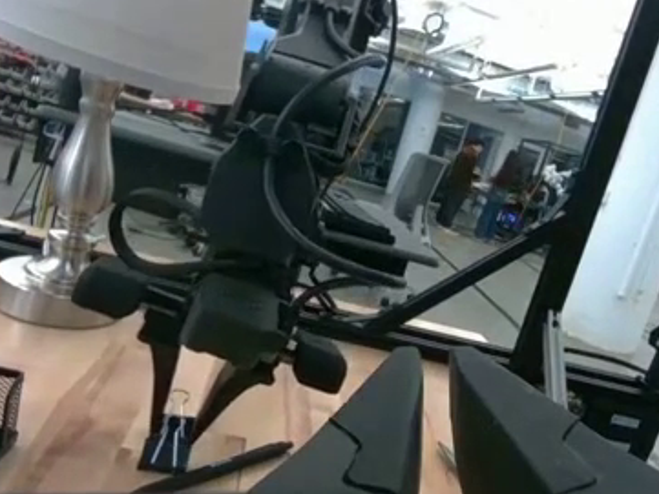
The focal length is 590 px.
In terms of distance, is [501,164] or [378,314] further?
[501,164]

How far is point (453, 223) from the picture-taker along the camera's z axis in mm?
5053

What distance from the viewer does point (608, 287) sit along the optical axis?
4.092m

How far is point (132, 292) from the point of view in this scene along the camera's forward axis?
0.387 m

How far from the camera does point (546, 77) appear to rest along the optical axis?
4.939 m

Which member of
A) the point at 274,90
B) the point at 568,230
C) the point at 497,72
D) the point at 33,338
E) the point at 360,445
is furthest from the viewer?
the point at 497,72

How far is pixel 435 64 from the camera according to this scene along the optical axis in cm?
512.5

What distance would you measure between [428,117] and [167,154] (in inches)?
166.45

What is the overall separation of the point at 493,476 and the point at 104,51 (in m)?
0.501

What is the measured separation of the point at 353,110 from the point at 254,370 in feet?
0.583

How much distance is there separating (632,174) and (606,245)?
528mm

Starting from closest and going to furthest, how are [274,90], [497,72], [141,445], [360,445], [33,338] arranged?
[360,445]
[274,90]
[141,445]
[33,338]
[497,72]

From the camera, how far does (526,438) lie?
0.067 m

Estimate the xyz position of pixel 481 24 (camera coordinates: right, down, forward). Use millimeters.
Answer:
(1295, -1894, 4994)

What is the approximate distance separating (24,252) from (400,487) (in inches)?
30.19

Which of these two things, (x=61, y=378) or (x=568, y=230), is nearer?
(x=61, y=378)

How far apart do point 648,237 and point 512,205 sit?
51.26 inches

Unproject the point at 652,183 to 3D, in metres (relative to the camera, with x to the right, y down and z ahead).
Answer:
(2.251, -0.449, 3.939)

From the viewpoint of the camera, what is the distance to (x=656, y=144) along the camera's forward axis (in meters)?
3.915

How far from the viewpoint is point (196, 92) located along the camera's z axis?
539mm

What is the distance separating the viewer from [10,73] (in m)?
4.519

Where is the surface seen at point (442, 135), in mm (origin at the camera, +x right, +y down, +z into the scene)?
(996, -972, 5143)

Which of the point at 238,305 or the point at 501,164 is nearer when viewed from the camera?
the point at 238,305
